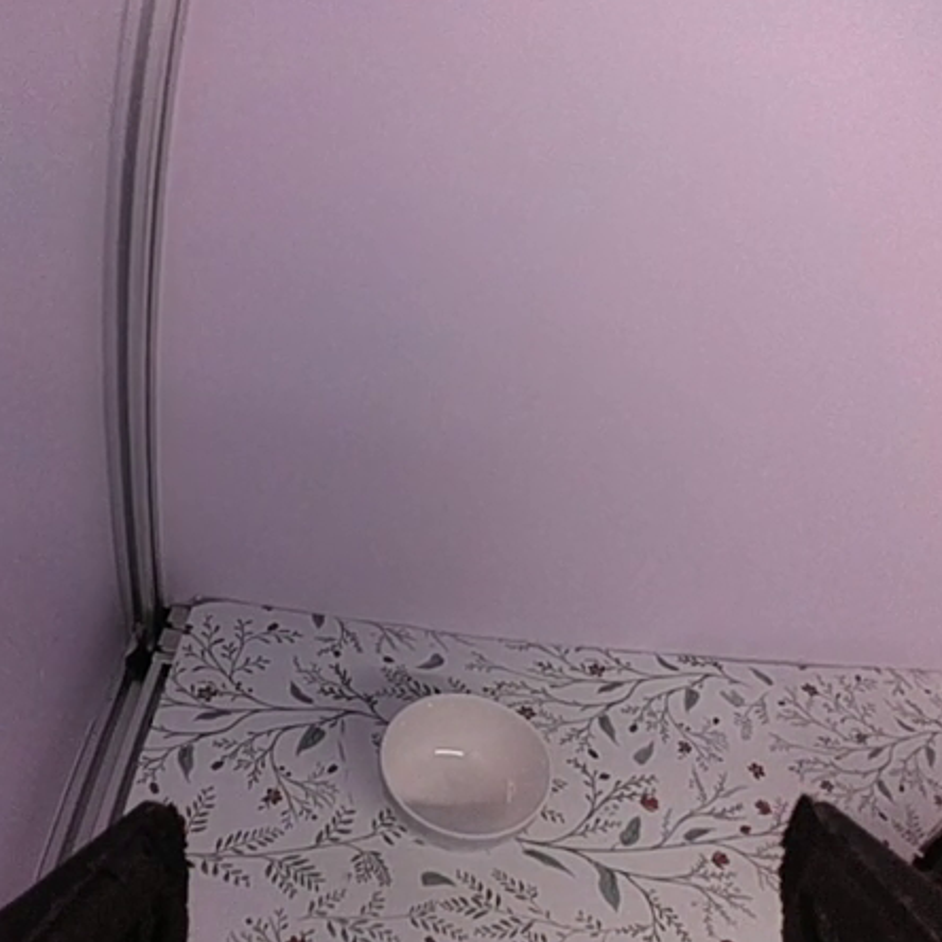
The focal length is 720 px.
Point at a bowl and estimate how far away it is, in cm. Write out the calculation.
Pixel: (461, 760)
Edges: (382, 772), (550, 772)
Size in pixels = 550 - 382 = 168 px
Real size: about 11.4 cm
Depth = focal length * real size / size in pixels = 720 * 11.4 / 168 = 48.9 cm
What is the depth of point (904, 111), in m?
0.419
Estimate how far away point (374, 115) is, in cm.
41.9
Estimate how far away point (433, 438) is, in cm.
54.4
